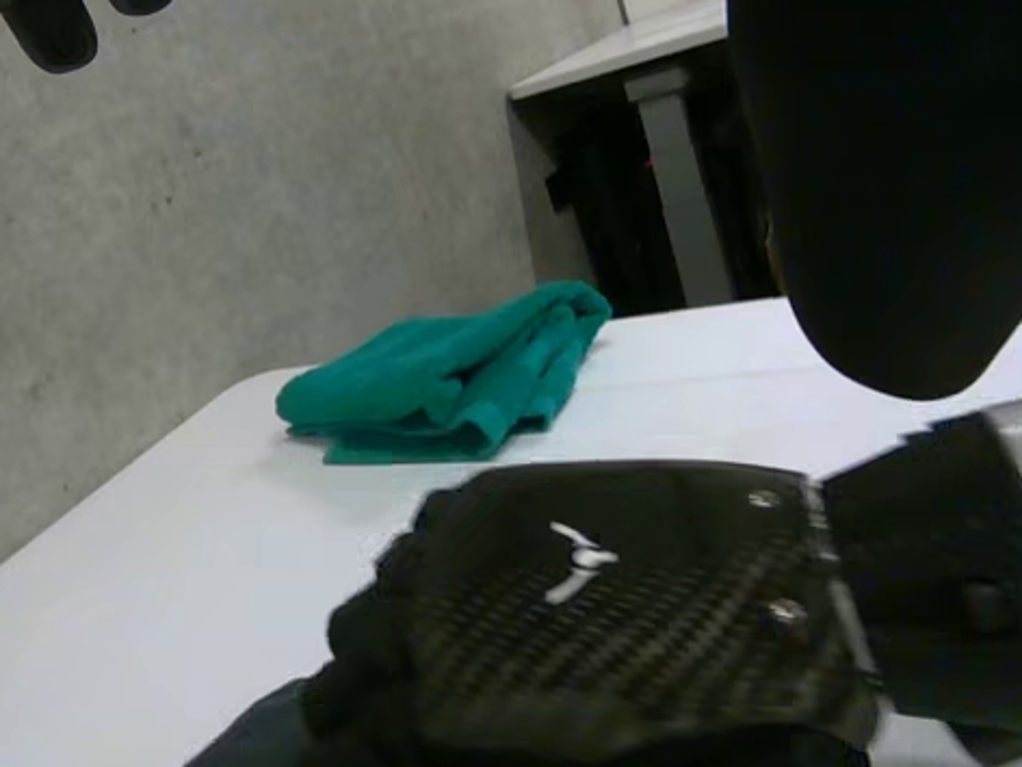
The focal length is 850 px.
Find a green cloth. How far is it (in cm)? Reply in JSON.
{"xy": [438, 386], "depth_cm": 55.2}
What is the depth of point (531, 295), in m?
0.627
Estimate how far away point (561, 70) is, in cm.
177.8
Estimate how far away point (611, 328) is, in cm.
69.7
